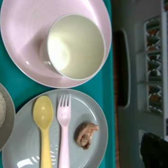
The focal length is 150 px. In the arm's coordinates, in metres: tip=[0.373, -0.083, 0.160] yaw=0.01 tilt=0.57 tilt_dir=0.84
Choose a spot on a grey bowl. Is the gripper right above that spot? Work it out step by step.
Grey bowl: at (8, 122)
Going straight down, the gripper lands at: (30, 101)
Gap right in the image: about -0.031 m
Gap up in the image: about -0.027 m
Image right, in the arm's axes = (cos(yaw), sin(yaw)) = (cos(0.01), sin(0.01)) = (1.000, 0.010)
Image up, in the arm's axes = (-sin(yaw), cos(yaw)) = (-0.010, 1.000)
Move = gap right * image right + gap up * image up = -0.031 * (1.000, 0.010) + (-0.027) * (-0.010, 1.000) = (-0.031, -0.027) m
Goal = tip + move = (0.373, -0.083) + (-0.031, -0.027) = (0.342, -0.110) m
Distance to move = sqrt((-0.031)^2 + (-0.027)^2) = 0.041 m
Lined up (within 0.02 m)? 0.041 >= 0.02, so no
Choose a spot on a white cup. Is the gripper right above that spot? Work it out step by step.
White cup: at (74, 45)
Going straight down, the gripper lands at: (30, 101)
Gap right in the image: about 0.072 m
Gap up in the image: about 0.089 m
Image right, in the arm's axes = (cos(yaw), sin(yaw)) = (cos(0.01), sin(0.01)) = (1.000, 0.010)
Image up, in the arm's axes = (-sin(yaw), cos(yaw)) = (-0.010, 1.000)
Move = gap right * image right + gap up * image up = 0.072 * (1.000, 0.010) + 0.089 * (-0.010, 1.000) = (0.071, 0.090) m
Goal = tip + move = (0.373, -0.083) + (0.071, 0.090) = (0.444, 0.007) m
Distance to move = sqrt(0.071^2 + 0.090^2) = 0.115 m
Lined up (within 0.02 m)? 0.115 >= 0.02, so no
